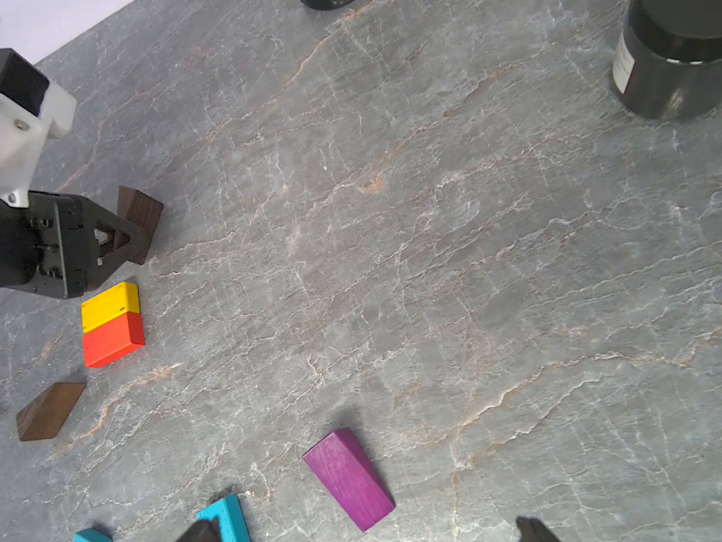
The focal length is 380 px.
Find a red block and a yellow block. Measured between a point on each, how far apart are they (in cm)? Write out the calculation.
Red block: at (111, 340), depth ≈ 35.1 cm
Yellow block: at (119, 302), depth ≈ 35.7 cm
Difference in the image plane ≈ 3.3 cm
Depth difference = 35.7 - 35.1 = 0.6 cm
Total distance = sqrt(difference in the image plane^2 + depth difference^2) = sqrt(3.3^2 + 0.6^2) = 3.4 cm
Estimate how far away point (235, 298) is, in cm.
32.8
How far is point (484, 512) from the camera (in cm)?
23.7
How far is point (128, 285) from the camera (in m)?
0.360
